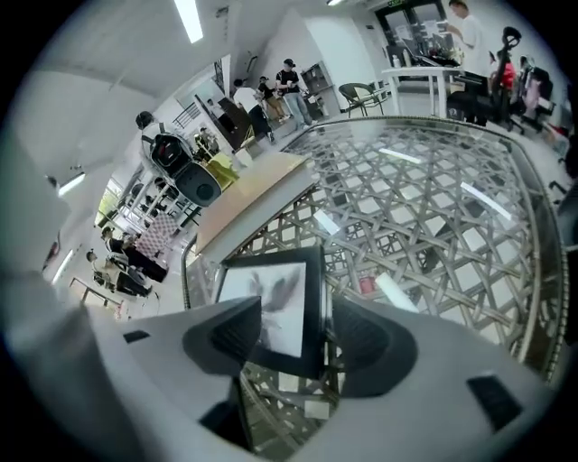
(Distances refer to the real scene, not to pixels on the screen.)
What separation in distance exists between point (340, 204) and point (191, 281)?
0.32 meters

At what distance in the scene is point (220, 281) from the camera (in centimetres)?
17.3

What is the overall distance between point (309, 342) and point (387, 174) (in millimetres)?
227

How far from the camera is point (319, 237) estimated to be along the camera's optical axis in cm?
16.7

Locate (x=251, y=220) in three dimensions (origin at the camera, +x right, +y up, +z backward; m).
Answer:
(-0.064, 0.013, -0.196)

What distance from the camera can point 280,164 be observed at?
8.09 inches

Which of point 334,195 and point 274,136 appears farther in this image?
point 274,136

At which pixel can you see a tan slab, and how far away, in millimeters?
[254, 194], 186 millimeters

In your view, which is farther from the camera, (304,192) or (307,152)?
(307,152)

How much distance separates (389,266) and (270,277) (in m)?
0.12

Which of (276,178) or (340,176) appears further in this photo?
(340,176)

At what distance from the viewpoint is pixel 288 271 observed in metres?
0.14

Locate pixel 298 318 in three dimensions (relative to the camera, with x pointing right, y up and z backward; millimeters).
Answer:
(3, -78, -105)

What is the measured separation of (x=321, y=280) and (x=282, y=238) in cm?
9.5

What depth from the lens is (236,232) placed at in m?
0.19

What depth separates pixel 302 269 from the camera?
132 millimetres

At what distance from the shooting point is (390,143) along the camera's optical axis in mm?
204

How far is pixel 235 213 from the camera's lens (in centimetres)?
18.2
